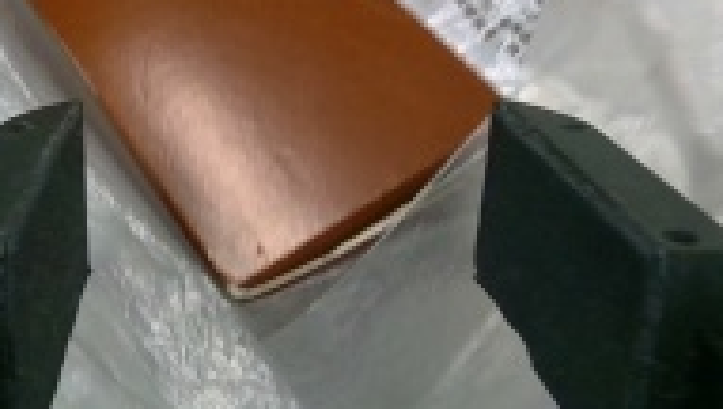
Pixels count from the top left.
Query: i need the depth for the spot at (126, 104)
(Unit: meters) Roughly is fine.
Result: About 0.13 m
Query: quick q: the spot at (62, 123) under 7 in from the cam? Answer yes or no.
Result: Yes
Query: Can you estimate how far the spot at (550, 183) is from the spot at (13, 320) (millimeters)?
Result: About 52 mm
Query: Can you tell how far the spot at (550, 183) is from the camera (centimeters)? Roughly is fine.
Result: About 8 cm
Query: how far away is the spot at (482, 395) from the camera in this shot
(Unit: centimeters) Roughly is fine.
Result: About 13 cm
